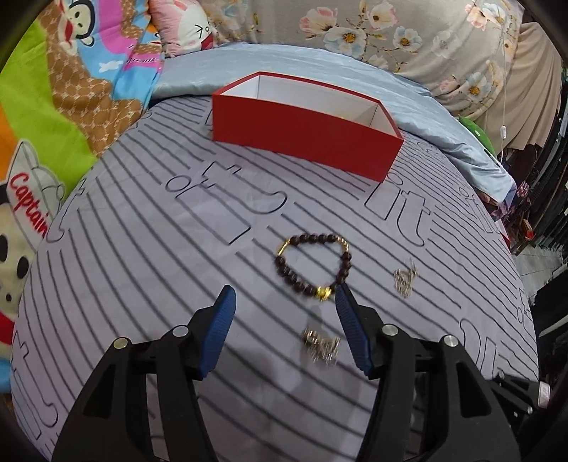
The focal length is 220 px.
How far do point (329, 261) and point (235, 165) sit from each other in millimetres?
143

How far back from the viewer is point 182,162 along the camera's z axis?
221 millimetres

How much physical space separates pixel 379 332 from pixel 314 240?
0.112m

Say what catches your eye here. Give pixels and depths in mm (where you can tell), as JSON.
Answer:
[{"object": "floral pillow", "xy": [391, 36]}, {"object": "dark bead bracelet", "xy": [312, 265]}, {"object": "blue sheet", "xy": [426, 107], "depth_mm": 644}, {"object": "silver earring", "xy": [320, 343], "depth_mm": 130}, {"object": "red open box", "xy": [305, 137], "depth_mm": 231}]

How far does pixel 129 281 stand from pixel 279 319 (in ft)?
0.381

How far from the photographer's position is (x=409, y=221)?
21.8cm

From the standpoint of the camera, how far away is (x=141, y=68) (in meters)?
0.319

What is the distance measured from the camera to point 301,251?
0.570 feet

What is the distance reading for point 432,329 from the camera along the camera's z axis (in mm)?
142

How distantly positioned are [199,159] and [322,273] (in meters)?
0.183

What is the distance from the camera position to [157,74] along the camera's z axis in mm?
348

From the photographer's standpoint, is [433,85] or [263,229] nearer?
[263,229]

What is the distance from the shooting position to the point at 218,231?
0.566 ft

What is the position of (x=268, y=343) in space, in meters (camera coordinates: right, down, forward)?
(-0.010, 0.072, 0.127)

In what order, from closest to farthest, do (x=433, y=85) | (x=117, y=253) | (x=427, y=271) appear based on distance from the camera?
(x=117, y=253) < (x=427, y=271) < (x=433, y=85)

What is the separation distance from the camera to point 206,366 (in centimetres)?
6.5

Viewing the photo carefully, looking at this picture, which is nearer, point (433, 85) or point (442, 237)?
point (442, 237)

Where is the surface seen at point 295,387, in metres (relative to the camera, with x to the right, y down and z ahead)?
(0.007, 0.097, 0.110)
